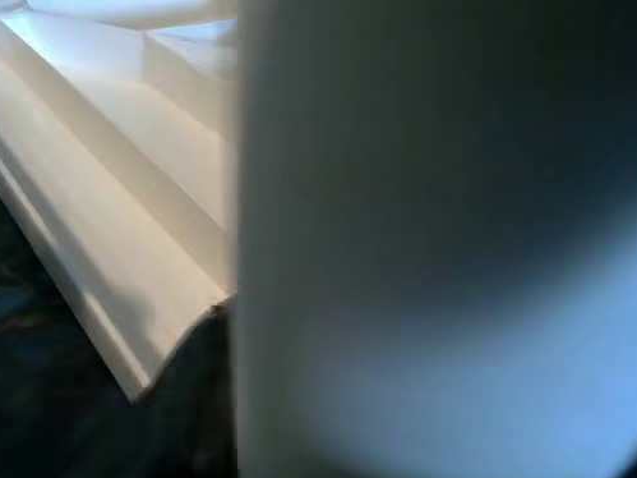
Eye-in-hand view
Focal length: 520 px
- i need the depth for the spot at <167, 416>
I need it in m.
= 0.060
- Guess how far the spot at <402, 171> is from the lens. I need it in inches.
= 1.7
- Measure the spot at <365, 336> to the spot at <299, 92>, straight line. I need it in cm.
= 2.5
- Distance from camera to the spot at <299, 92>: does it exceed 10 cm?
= No
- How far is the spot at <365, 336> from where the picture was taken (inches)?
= 2.0
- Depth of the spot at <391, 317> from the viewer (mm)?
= 50
